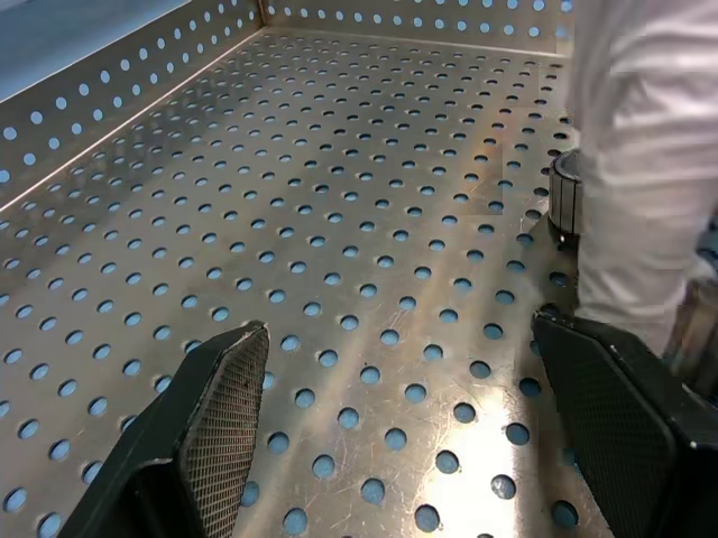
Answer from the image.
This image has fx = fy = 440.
[INFO] closer one (the point at (x=141, y=240), the point at (x=44, y=335)): the point at (x=44, y=335)
[INFO] the point at (x=669, y=399) range from camera: 6.3 cm
[INFO] camera-to-point at (x=475, y=141) distance: 21.3 cm
